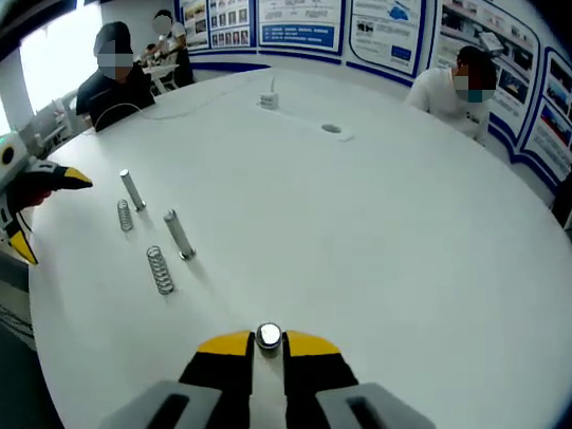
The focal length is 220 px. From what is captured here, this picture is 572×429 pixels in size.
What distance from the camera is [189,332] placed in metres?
0.154

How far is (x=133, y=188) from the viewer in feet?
0.741

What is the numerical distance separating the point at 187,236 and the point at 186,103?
528 millimetres

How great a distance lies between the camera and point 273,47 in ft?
7.109

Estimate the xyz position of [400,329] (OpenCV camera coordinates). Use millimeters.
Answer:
(106, 102, 164)

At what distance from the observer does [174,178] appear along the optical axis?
29.6cm

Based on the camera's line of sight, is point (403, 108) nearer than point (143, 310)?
No

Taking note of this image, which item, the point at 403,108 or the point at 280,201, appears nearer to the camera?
the point at 280,201

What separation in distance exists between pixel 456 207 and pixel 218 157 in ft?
1.311

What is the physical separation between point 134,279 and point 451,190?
1.616 feet

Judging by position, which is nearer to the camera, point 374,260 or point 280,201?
point 374,260

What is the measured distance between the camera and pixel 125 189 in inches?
10.91

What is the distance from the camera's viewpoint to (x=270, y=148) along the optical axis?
0.359 m

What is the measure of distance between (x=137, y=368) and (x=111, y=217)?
20.8 cm

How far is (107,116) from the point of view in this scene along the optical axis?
0.477 m

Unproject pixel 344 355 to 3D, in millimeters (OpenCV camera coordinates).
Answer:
(49, 112, 149)

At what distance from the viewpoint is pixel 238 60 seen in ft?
8.703

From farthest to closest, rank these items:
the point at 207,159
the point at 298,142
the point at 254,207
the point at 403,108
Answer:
the point at 403,108 → the point at 298,142 → the point at 207,159 → the point at 254,207

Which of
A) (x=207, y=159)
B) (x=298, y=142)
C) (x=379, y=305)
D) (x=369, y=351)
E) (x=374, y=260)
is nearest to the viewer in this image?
(x=369, y=351)

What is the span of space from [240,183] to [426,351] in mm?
292

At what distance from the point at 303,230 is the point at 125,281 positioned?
199 millimetres

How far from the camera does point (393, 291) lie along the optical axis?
0.628ft

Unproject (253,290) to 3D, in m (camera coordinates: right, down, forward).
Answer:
(-0.028, 0.067, 0.188)
